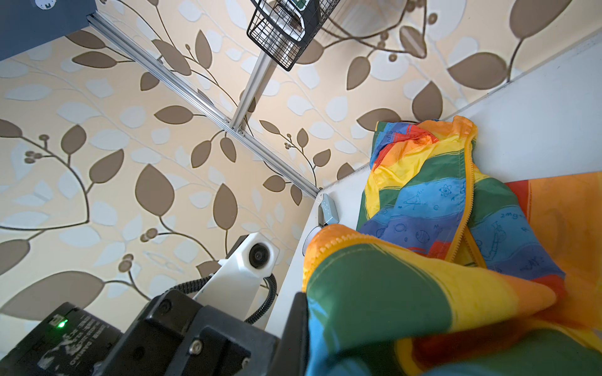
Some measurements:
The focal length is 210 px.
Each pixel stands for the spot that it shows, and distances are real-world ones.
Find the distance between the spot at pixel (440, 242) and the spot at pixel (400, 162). 0.187 meters
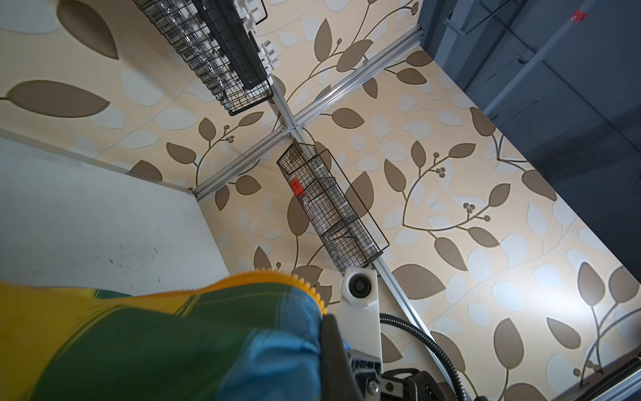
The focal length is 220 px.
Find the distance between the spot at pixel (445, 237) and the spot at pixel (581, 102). 2.590 meters
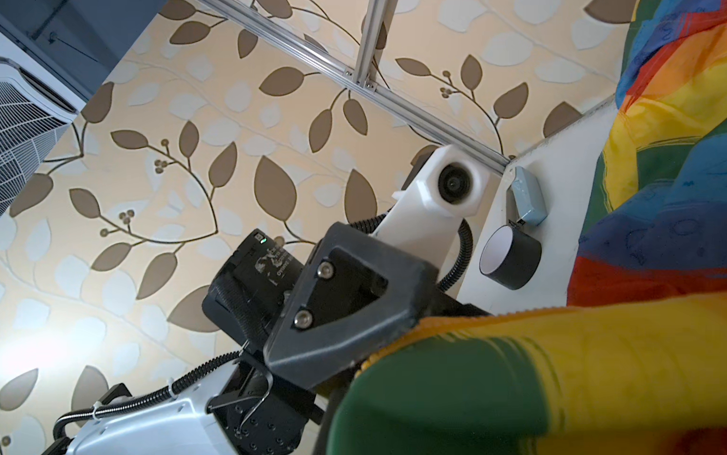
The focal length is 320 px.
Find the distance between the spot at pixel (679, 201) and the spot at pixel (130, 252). 0.865 meters
